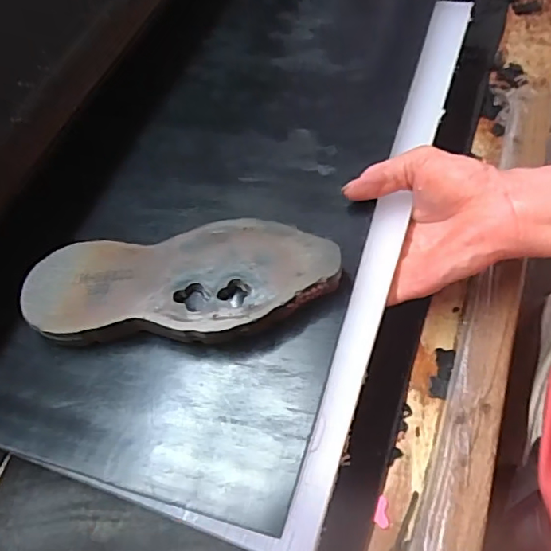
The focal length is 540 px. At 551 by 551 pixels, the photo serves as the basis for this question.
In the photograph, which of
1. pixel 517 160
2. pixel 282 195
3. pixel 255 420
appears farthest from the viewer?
pixel 517 160

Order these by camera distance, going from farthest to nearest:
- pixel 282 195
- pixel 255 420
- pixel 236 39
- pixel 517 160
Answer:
1. pixel 236 39
2. pixel 517 160
3. pixel 282 195
4. pixel 255 420

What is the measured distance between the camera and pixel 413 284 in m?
0.364

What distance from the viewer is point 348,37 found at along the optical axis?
50.6cm

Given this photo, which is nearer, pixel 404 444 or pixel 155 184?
pixel 404 444

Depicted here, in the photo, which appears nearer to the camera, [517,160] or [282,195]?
[282,195]

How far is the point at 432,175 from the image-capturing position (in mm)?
361

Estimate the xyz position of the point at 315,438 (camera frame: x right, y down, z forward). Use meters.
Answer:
(0.023, 0.093, 0.308)

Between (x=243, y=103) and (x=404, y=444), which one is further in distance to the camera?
(x=243, y=103)

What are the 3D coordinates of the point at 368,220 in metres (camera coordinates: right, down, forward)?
(0.065, -0.038, 0.379)

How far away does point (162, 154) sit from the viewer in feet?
1.478

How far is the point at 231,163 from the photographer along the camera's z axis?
43.4cm

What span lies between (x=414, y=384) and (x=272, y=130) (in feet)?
0.761

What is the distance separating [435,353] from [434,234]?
0.290 ft

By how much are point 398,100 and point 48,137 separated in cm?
29.1

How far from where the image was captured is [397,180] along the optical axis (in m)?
0.377

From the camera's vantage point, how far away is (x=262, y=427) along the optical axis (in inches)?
12.23

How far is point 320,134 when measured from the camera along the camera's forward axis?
43.7 cm

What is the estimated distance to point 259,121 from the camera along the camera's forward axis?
45.6 centimetres

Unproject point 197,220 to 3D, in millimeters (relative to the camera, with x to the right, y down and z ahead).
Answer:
(-58, -41, 406)

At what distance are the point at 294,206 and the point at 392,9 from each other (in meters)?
0.258

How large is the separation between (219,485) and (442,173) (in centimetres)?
23.9

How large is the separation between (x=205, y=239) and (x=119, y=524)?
189 mm
